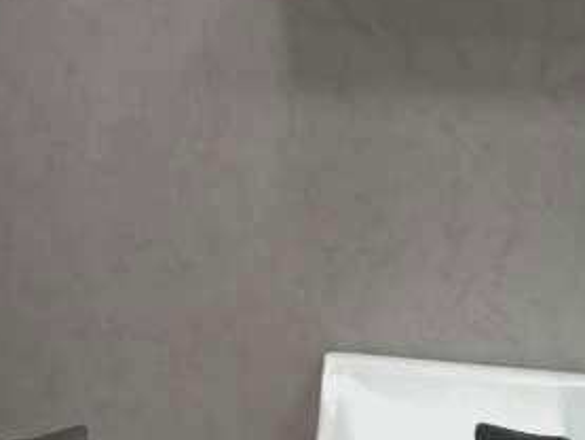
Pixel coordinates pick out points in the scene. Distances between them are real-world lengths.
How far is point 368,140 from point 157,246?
21.4cm

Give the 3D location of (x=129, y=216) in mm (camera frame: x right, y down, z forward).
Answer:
(-150, -3, 762)

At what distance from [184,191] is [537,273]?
321 mm

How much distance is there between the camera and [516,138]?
726mm

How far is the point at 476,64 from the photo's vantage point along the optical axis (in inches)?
28.23

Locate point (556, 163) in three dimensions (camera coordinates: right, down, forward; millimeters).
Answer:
(224, -47, 727)

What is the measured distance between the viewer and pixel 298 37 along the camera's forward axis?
2.373 ft

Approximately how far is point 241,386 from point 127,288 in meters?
0.142

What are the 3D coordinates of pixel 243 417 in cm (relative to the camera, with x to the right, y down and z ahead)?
(-4.7, 18.9, 79.0)

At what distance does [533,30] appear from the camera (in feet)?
2.328

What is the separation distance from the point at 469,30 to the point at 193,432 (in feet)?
1.462

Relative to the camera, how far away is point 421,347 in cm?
76.4

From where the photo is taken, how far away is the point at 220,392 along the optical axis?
78.7cm

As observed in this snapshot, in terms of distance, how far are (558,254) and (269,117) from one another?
0.279 meters

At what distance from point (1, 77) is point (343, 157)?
318 mm

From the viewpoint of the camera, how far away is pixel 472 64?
0.717 metres

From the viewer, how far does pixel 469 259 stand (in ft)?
2.451

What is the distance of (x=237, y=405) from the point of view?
0.788 meters
